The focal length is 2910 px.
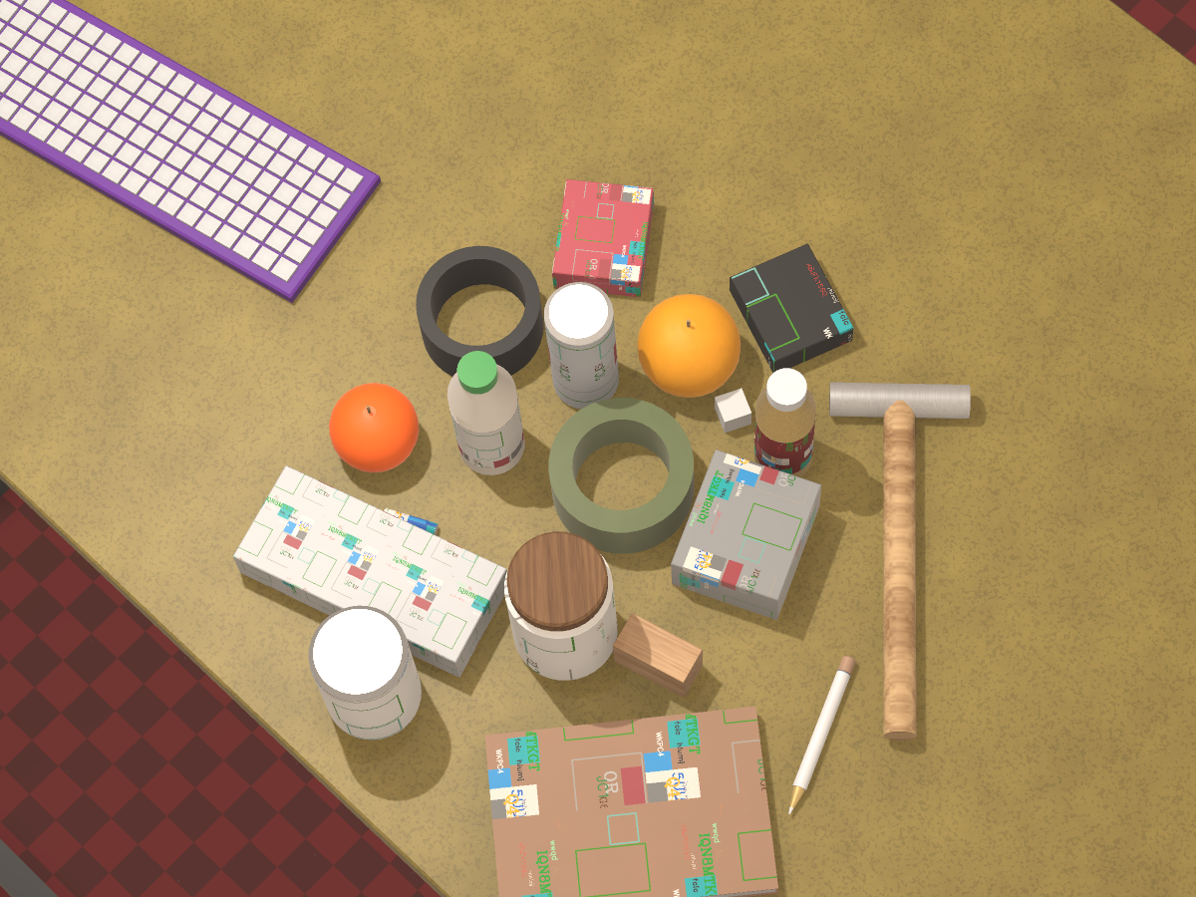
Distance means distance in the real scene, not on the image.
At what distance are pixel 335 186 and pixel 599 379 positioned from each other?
29.4cm

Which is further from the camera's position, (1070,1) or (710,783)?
(1070,1)

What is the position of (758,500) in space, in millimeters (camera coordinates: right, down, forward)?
(124, 40, 2245)

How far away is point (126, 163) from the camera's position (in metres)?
2.413

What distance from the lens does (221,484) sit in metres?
2.320

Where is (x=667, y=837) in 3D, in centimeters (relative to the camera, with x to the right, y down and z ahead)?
(5.2, 29.1, 218.0)

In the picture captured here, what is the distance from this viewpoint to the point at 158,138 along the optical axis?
2.420 metres

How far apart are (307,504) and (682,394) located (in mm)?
306

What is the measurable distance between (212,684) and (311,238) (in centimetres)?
99.5

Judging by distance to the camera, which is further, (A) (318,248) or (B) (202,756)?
(B) (202,756)

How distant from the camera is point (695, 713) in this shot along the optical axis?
2.217 metres

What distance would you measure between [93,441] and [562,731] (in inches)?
17.92

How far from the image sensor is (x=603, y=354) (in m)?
2.243

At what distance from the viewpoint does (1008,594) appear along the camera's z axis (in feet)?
7.412

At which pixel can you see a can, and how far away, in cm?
(365, 672), 214.1 cm

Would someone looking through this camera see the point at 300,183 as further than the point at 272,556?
Yes

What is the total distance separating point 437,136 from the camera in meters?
2.429

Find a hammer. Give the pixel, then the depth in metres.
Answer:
(899, 523), 2.258 metres

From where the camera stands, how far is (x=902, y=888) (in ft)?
7.141
